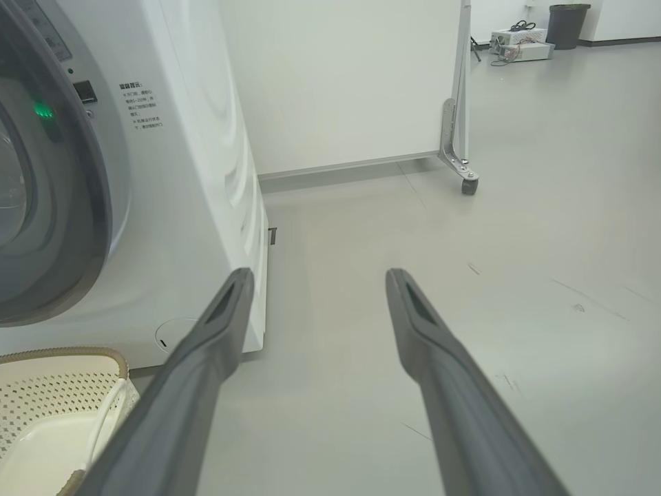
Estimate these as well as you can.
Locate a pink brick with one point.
The camera can't see the pink brick from here.
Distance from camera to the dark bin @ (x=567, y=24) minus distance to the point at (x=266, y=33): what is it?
In this image, the dark bin @ (x=567, y=24) is behind the point at (x=266, y=33) by roughly 77.7 inches.
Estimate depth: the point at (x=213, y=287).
The point at (x=213, y=287) is at a depth of 18.6 inches.
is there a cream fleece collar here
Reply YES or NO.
NO
